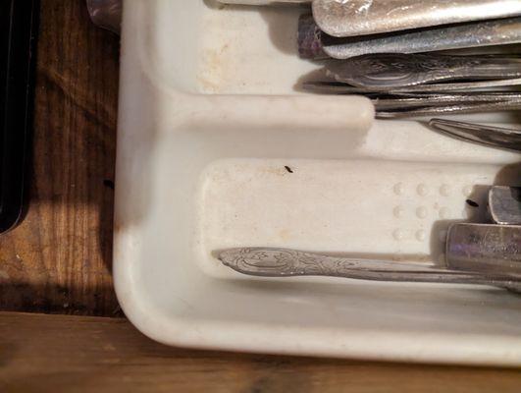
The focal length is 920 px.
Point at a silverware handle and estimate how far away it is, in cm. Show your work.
Pixel: (345, 268)
Edges: (219, 256), (516, 283)
Size in pixels = √((516 − 219)² + (283 − 256)²) = 298 px
True size ≈ 13.5 cm
Depth = focal length × true size / size in pixels = 920 × 13.5 / 298 = 41.7 cm
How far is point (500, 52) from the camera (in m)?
0.41
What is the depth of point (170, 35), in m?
0.40
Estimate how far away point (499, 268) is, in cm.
41.1
